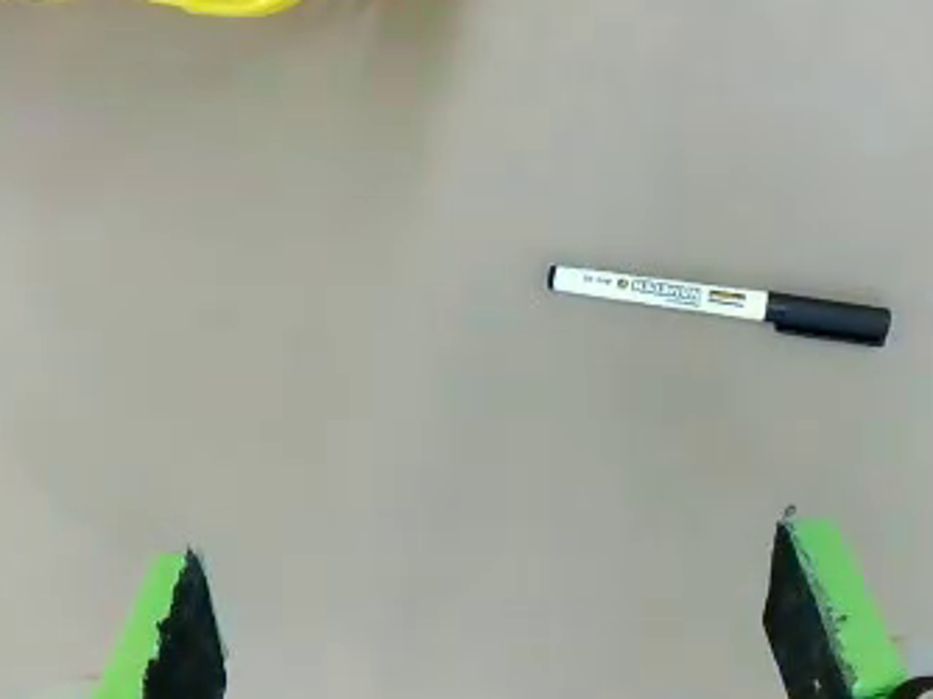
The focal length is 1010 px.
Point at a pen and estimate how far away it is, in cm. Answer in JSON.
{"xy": [805, 317], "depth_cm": 38.0}
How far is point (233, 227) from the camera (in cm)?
44.3
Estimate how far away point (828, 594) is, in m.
0.12
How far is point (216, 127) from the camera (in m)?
0.44
